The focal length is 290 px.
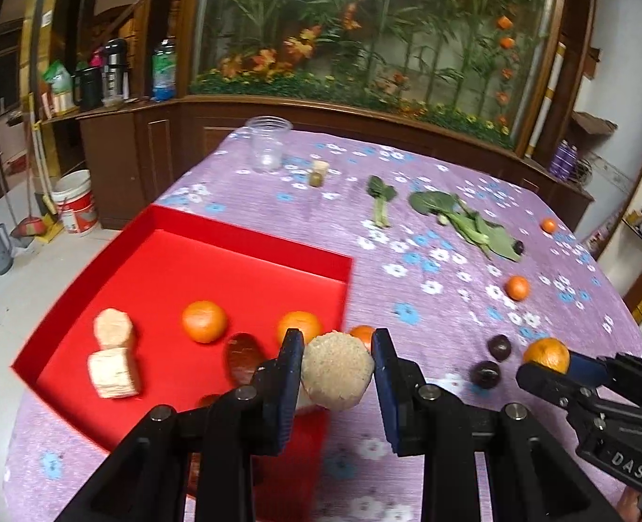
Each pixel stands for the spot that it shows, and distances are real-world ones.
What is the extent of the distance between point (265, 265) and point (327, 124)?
113.0 cm

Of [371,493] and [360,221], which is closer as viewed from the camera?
[371,493]

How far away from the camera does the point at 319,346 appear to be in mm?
112

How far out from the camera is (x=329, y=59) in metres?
1.09

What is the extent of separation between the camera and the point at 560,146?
1100 millimetres

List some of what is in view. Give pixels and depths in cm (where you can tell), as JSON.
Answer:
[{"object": "red tray", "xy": [245, 245], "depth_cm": 29.1}, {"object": "white bucket", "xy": [75, 201]}, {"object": "round tan fruit", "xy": [337, 376], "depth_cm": 10.4}]

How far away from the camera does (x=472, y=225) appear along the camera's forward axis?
42.4cm

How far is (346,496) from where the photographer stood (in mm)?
141

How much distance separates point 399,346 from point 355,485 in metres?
0.13

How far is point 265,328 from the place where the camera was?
0.775 ft

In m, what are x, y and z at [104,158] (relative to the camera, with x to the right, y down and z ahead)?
(-1.162, -0.536, 1.146)

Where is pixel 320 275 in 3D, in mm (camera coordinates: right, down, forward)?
(-1, 14, 295)

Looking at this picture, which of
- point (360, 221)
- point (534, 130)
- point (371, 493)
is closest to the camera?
point (371, 493)

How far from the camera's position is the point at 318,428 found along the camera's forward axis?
172mm

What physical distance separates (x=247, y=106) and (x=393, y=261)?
117.9cm

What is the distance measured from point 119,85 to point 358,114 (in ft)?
4.41

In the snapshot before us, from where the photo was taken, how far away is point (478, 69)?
3.496ft

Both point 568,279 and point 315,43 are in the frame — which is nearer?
point 568,279
